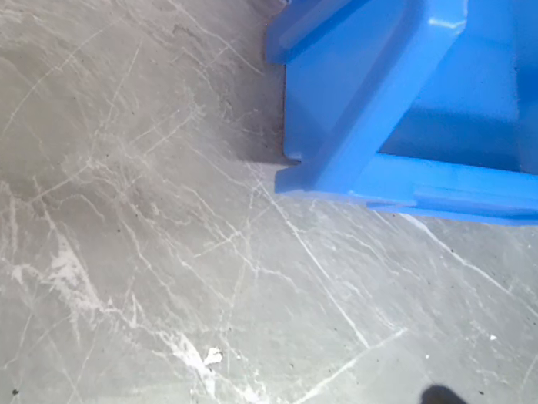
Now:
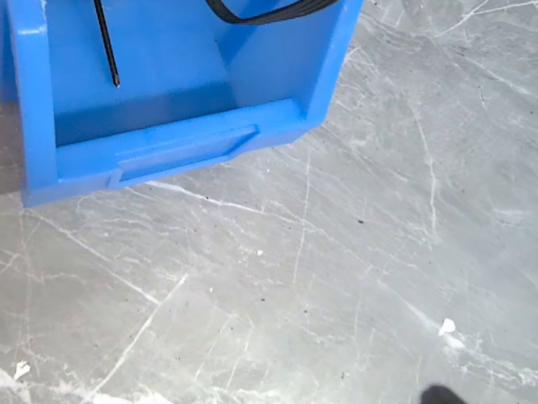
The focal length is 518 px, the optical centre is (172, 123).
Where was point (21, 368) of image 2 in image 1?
[213, 355]
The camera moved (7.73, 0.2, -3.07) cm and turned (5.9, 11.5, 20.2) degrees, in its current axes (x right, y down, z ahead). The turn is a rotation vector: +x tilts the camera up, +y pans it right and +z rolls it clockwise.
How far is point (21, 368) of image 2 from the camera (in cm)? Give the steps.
Same point in image 1: (213, 355)
Lens distortion: small, but non-square pixels can throw off triangulation
Depth by eye ≈ 23.5 cm
